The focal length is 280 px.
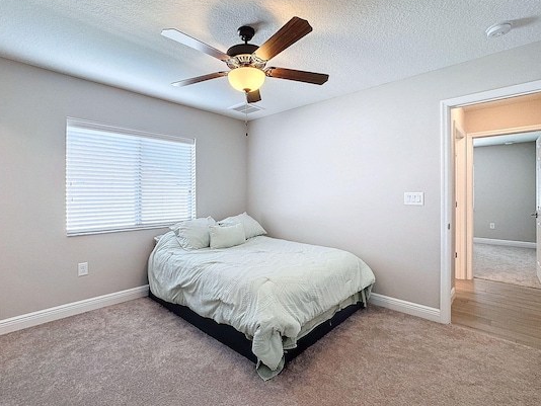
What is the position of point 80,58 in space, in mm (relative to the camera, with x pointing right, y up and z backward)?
(-1701, 1297, -2426)

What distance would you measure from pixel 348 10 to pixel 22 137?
299 centimetres

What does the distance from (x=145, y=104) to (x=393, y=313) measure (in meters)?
3.73

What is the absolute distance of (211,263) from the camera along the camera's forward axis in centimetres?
262

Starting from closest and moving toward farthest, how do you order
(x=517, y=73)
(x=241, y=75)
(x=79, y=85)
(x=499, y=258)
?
1. (x=241, y=75)
2. (x=517, y=73)
3. (x=79, y=85)
4. (x=499, y=258)

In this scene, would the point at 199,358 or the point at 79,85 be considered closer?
the point at 199,358

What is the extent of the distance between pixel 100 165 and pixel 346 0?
9.41 ft

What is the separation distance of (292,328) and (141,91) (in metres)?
3.07

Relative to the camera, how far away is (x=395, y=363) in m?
2.09

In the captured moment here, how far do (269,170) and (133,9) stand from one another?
110 inches

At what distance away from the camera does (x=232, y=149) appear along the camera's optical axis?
174 inches

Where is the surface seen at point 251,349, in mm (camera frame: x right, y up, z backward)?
(-137, -1047, -2020)

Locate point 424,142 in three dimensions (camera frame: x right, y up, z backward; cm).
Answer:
(156, 62, -283)

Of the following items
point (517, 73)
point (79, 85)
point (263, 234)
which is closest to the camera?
point (517, 73)

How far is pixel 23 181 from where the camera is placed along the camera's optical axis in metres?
2.56

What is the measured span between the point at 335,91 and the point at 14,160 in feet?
11.0

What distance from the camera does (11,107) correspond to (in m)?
2.48

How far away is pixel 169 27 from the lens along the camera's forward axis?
199 cm

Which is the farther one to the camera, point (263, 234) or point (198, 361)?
point (263, 234)

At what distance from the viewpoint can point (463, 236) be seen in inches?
157

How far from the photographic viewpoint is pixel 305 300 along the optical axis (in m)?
2.20

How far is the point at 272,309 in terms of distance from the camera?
1950mm
